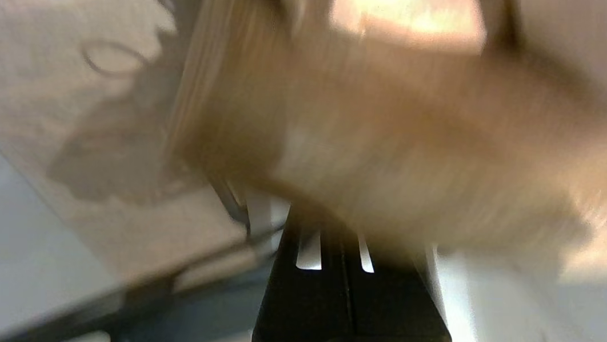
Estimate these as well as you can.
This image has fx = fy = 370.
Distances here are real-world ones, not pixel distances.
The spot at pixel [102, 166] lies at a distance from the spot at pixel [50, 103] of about 152 millimeters.
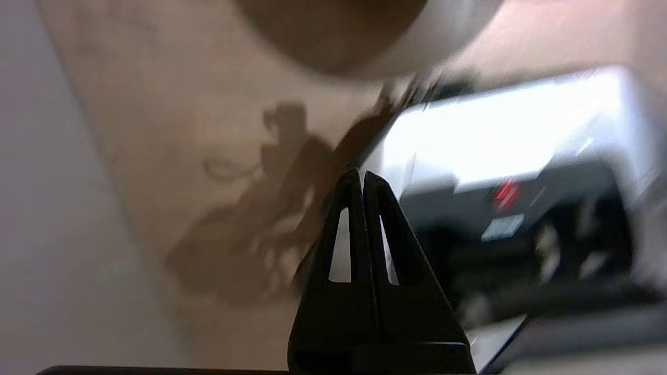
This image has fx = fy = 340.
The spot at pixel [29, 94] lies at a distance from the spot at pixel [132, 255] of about 391 millimeters.
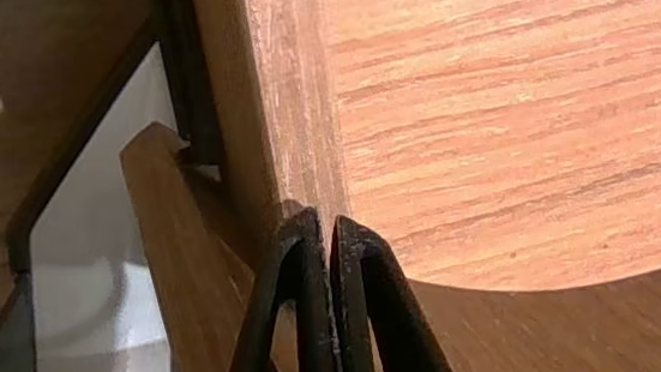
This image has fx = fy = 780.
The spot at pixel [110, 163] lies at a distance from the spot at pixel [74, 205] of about 33 millimeters.
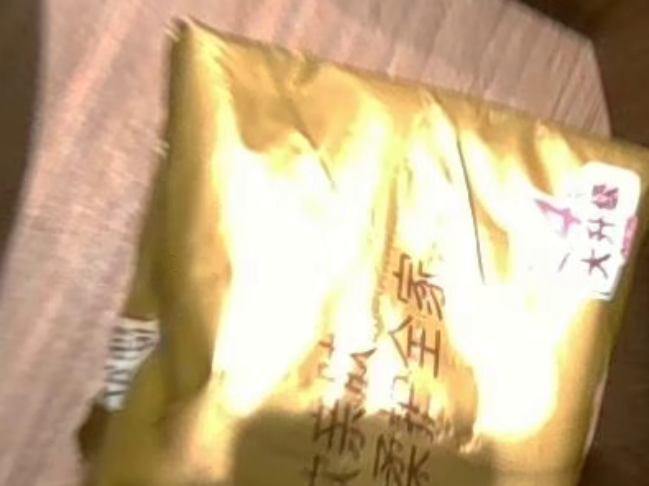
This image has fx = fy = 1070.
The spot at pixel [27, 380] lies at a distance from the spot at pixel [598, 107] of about 146 millimeters.
